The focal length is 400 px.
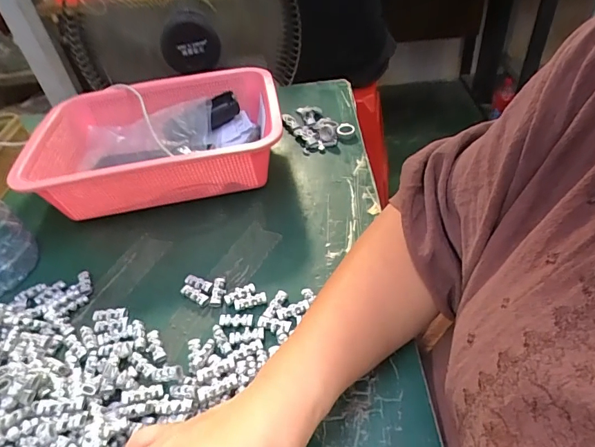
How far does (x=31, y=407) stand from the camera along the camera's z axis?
30.6 centimetres

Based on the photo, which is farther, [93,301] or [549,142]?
[93,301]

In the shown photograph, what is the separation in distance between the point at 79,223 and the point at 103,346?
196 millimetres

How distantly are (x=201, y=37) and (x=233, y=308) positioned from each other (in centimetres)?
46.6

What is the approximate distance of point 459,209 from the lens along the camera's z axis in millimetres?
279

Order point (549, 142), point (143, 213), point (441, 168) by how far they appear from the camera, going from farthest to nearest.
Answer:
1. point (143, 213)
2. point (441, 168)
3. point (549, 142)

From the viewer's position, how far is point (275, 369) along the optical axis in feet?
0.863

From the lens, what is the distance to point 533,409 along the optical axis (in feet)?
0.594

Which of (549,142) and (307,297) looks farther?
(307,297)

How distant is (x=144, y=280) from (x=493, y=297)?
1.095 feet

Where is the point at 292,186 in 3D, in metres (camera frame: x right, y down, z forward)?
(-0.005, -0.046, 0.507)

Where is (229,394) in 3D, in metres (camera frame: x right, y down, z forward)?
(-0.051, 0.130, 0.312)

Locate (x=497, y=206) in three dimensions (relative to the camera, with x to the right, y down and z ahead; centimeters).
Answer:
(11.8, -1.0, 23.3)

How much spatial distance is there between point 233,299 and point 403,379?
16.6 centimetres

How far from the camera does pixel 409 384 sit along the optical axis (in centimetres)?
30.9

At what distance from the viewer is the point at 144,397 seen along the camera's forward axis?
32.0 centimetres

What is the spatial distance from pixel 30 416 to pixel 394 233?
0.986ft

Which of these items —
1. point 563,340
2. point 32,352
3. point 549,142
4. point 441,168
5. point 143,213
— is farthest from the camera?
point 143,213

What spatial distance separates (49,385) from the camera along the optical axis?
0.330 metres

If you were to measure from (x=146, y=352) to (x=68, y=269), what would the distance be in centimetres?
15.5

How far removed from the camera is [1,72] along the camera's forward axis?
153.2cm

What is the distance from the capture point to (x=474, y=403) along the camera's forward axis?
215 millimetres

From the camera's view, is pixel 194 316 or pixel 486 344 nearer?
pixel 486 344
